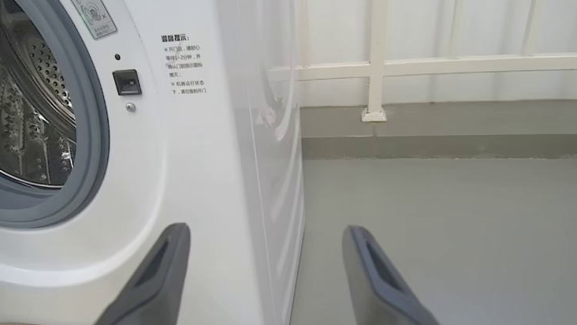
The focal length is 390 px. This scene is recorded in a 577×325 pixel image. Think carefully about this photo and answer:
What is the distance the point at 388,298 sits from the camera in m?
0.076

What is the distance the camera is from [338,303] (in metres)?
0.670

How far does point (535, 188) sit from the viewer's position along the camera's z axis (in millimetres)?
966

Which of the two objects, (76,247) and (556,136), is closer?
(76,247)

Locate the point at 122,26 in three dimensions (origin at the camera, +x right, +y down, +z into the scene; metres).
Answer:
(-0.129, -0.106, 0.295)

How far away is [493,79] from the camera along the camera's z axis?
1121mm

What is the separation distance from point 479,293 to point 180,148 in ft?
1.934

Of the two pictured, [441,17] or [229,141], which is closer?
[229,141]

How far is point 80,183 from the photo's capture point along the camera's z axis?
1.230 ft

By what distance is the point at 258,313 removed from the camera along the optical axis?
0.415 m

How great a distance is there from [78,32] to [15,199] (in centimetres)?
25.4

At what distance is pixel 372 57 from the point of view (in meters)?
1.014

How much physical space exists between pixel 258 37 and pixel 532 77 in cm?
101.5

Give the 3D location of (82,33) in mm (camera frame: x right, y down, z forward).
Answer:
(-167, -105, 302)

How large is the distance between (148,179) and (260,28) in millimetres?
184

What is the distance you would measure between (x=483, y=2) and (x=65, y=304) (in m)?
1.099

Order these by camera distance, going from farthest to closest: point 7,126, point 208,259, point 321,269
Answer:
1. point 321,269
2. point 7,126
3. point 208,259

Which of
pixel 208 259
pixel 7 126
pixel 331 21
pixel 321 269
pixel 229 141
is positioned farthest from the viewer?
pixel 331 21

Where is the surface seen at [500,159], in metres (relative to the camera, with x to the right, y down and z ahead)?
(0.573, -0.007, 1.107)

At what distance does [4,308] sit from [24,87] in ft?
1.167

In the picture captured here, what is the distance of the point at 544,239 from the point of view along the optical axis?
0.795 m

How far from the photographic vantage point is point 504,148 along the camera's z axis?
1.090 metres

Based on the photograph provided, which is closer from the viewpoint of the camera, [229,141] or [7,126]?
[229,141]
